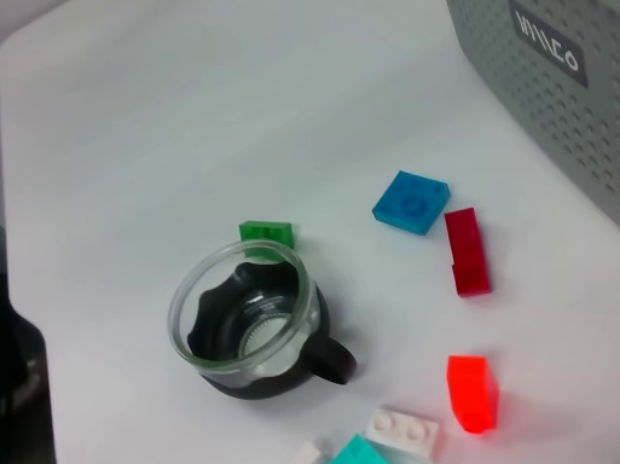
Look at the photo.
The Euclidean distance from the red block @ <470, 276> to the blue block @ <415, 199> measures 0.060 m.
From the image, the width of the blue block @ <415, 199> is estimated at 0.033 m.
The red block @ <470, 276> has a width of 0.015 m.
